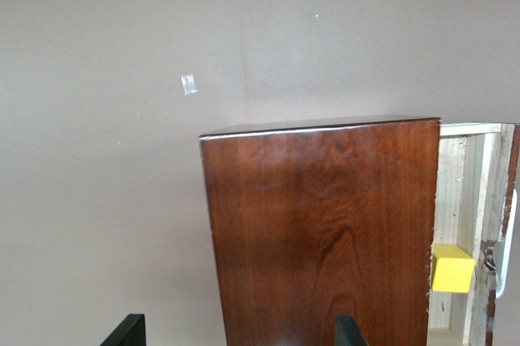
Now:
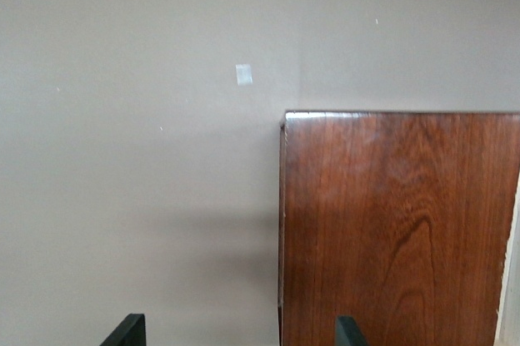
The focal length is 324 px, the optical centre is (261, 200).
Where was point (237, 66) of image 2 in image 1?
[182, 76]
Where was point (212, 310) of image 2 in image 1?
[188, 307]
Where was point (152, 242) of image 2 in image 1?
[126, 249]
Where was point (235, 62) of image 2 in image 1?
[180, 72]
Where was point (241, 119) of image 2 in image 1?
[192, 128]
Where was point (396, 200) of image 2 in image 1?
[316, 212]
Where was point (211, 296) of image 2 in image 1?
[185, 294]
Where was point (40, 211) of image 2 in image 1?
[22, 227]
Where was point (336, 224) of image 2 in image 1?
[261, 239]
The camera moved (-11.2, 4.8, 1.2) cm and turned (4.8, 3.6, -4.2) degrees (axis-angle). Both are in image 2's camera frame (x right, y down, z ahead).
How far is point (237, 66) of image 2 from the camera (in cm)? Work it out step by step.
In image 1: (182, 76)
Lens distortion: small
With the camera's turn undone = (182, 76) rotated by (-4.8, -3.6, 4.2) degrees = (171, 98)
Shift in x = 171 - 237 = -66 px
Pixels from centre = 171 - 261 = -90 px
Depth = (focal length * move right - pixels from centre * move ahead) / shift = (324 * (-11.2) - (-90) * 1.2) / (-66) = (-3628.8 - (-108)) / (-66) = -3520.8 / (-66) = 53.3 cm
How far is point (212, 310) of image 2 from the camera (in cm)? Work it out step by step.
In image 1: (188, 307)
Lens distortion: small
With the camera's turn undone = (188, 307) rotated by (-4.8, -3.6, 4.2) degrees = (154, 333)
Shift in x = 154 - 212 = -58 px
Pixels from centre = 154 - 261 = -107 px
Depth = (focal length * move right - pixels from centre * move ahead) / shift = (324 * (-11.2) - (-107) * 1.2) / (-58) = (-3628.8 - (-128.4)) / (-58) = -3500.4 / (-58) = 60.4 cm
